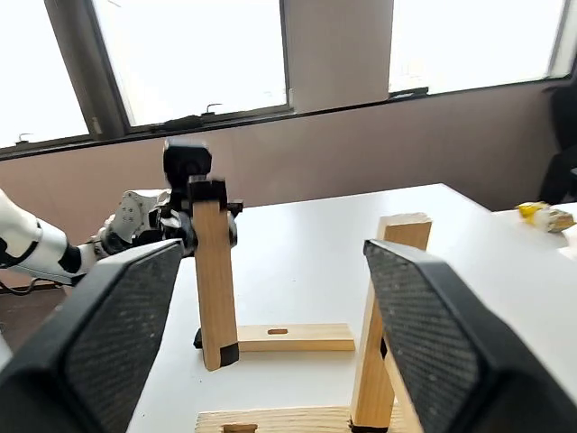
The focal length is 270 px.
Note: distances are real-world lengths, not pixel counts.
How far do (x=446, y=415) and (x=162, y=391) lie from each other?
15.98 inches

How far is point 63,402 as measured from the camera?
5.2 centimetres

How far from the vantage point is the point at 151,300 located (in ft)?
0.268

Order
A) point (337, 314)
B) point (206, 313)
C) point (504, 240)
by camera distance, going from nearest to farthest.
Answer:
point (206, 313) → point (337, 314) → point (504, 240)

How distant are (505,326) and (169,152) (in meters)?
0.247

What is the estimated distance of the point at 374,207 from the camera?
2.617 ft

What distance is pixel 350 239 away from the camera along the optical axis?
65.4 centimetres

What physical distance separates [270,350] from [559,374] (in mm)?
354

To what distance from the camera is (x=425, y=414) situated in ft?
0.216

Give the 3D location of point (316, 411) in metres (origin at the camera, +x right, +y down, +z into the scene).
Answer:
(0.041, 0.194, 0.296)

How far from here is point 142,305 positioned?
0.254 ft

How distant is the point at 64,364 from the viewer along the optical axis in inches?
2.02

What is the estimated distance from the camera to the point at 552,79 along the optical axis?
1.288 m

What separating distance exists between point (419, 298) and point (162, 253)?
76mm

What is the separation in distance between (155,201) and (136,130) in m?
1.531

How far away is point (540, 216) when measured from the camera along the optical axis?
58.0 cm

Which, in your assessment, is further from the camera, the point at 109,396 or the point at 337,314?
the point at 337,314

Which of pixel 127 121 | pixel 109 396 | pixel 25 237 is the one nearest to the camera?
pixel 109 396

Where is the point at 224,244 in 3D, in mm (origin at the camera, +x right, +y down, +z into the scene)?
(-39, 9, 193)

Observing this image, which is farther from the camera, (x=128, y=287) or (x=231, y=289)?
(x=231, y=289)

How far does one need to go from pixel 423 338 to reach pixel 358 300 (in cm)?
42.5

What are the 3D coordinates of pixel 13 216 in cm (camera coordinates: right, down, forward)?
(-32.8, -2.0, 33.4)
